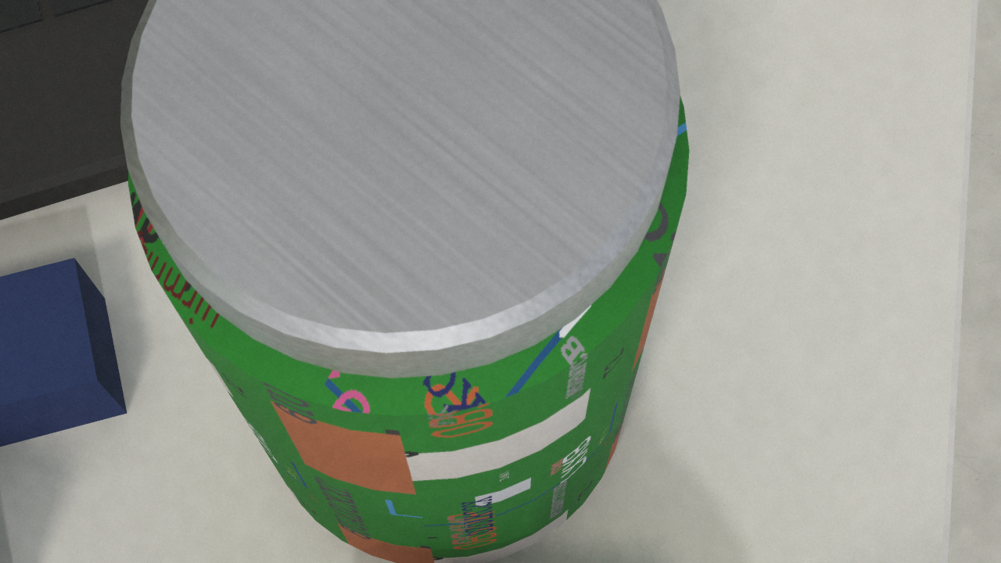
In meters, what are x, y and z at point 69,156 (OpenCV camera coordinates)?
(-0.103, -0.030, 0.346)

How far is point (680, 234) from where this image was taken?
0.351m

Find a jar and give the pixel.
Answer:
(414, 243)

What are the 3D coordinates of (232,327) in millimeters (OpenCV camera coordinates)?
(-37, 6, 202)

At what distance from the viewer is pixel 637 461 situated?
1.086 feet

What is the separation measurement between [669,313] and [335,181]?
165 millimetres

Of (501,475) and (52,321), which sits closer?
(501,475)

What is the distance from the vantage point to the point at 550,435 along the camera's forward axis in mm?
235

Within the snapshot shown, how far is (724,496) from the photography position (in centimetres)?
32.8

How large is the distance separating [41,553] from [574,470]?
0.424 feet

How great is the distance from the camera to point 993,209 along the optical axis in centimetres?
127.4

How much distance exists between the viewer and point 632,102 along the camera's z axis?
196 mm

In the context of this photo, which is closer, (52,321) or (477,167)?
(477,167)

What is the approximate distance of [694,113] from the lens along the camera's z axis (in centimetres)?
36.3

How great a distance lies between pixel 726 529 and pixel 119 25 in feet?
0.627

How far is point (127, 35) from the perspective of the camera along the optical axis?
1.174ft

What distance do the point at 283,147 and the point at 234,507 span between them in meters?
0.154

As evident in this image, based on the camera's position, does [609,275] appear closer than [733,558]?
Yes
